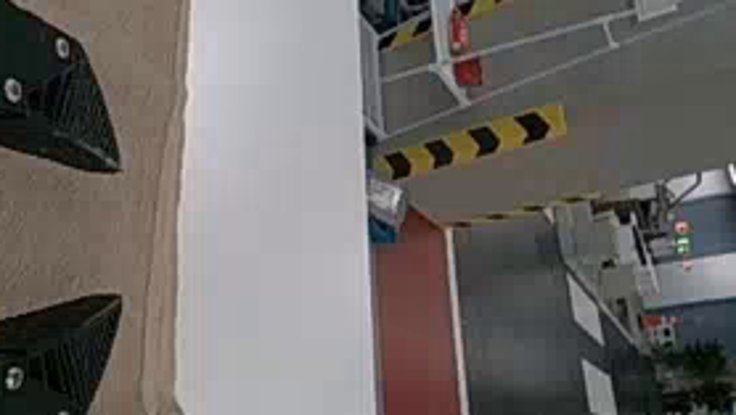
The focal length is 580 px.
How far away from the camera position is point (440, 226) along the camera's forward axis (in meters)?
3.101

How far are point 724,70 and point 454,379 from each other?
177.1 centimetres

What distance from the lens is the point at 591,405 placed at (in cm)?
632.2

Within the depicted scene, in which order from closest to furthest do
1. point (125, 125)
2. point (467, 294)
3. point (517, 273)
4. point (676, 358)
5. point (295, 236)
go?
1. point (125, 125)
2. point (295, 236)
3. point (467, 294)
4. point (517, 273)
5. point (676, 358)

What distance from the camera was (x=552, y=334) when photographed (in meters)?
5.279

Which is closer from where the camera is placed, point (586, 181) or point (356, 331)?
point (356, 331)

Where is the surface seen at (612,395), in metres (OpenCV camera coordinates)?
(3.227, 2.501, 7.781)

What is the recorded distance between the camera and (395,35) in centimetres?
271.3

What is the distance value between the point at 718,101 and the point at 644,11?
410 millimetres

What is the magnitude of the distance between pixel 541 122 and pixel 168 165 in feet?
6.880

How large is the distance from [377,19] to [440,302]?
144.8 centimetres

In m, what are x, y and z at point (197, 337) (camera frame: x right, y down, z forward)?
(-0.097, 0.073, 0.315)

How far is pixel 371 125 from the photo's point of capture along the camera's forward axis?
8.076 feet

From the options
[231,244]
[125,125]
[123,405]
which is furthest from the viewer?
[231,244]

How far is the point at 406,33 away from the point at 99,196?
8.391ft

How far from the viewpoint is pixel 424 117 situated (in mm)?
2479

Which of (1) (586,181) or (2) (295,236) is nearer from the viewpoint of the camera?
(2) (295,236)

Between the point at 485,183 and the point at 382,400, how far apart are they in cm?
107.6

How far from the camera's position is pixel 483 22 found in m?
2.523

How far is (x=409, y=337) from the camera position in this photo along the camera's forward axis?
8.283 feet

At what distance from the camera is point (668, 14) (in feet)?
6.984

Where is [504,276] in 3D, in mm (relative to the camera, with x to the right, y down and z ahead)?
(968, 499, 4210)
